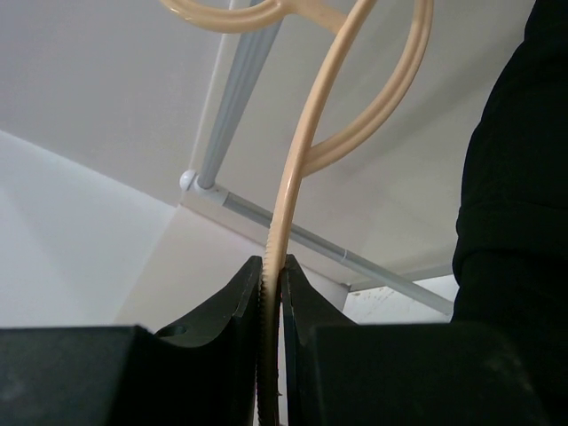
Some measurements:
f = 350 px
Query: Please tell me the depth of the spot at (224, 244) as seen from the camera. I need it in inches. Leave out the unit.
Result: 40.0
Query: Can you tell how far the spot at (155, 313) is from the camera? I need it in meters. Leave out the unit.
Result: 0.896
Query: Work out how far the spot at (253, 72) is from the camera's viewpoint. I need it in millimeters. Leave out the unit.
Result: 272
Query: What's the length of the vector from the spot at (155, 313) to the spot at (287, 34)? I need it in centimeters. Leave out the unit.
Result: 76.0
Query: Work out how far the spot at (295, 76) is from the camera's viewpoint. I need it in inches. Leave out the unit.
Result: 17.2
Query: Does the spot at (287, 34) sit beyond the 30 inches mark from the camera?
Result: Nope
